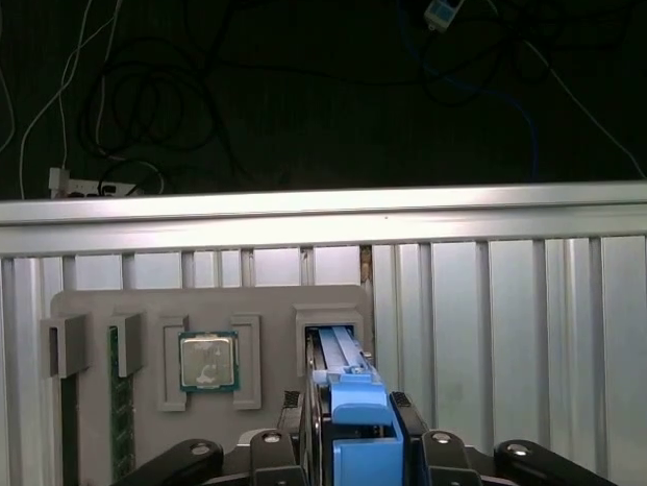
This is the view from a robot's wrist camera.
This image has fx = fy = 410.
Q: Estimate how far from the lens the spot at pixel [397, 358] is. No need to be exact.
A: About 0.28 meters
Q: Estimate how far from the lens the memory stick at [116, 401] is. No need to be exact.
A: About 0.24 meters
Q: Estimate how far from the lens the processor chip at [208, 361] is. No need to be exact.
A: About 0.25 meters
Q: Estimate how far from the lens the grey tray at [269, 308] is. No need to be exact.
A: About 0.27 meters
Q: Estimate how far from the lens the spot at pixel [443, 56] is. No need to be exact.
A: About 1.12 meters
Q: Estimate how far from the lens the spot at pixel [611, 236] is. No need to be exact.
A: About 0.28 meters
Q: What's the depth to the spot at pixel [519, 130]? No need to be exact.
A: About 1.13 meters
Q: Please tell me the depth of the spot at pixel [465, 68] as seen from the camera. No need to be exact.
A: About 1.12 meters
